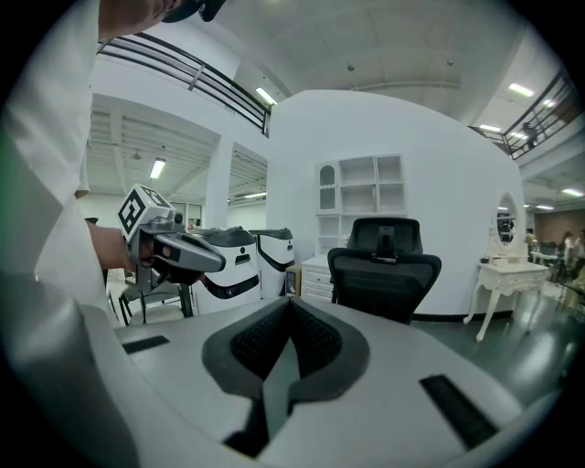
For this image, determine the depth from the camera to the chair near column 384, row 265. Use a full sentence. Seen from the camera, the chair near column 384, row 265 lies at a depth of 0.49 metres.
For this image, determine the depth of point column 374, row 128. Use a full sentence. Seen from the camera, point column 374, row 128 lies at a depth of 1.29 metres.
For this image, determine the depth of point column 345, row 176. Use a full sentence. Seen from the camera, point column 345, row 176 lies at a depth of 1.52 metres.
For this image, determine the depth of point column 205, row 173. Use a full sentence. Seen from the camera, point column 205, row 173 lies at a depth of 2.89 metres.
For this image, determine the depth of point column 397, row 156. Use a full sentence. Seen from the camera, point column 397, row 156 lies at a depth of 1.11 metres.
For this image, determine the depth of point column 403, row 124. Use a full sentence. Seen from the camera, point column 403, row 124 lies at a depth of 1.09 metres.
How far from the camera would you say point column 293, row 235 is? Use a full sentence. Point column 293, row 235 is at a depth of 1.94 metres.
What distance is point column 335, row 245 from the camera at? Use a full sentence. In camera coordinates, point column 335, row 245 has a depth of 1.54 metres.
